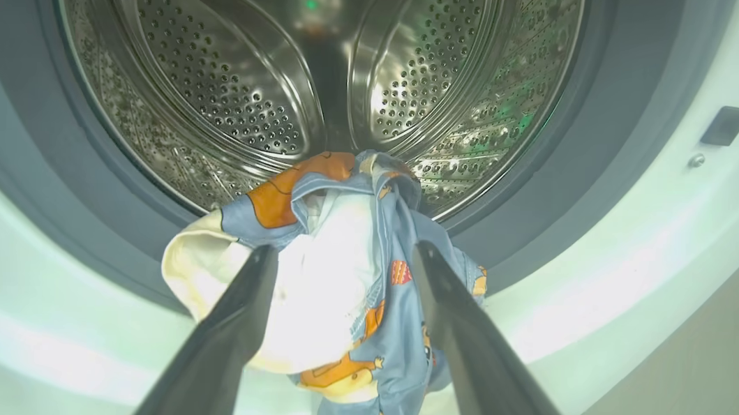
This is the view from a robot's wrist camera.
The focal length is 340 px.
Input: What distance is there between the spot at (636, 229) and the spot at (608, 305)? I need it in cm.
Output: 6.3 cm
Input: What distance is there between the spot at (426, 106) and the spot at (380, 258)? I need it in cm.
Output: 35.4 cm
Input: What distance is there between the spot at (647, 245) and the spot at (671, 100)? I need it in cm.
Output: 11.4 cm
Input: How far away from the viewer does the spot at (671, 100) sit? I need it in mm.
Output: 172 mm
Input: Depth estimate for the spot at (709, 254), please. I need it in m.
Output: 0.238 m
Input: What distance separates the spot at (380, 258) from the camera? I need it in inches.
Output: 8.2 in
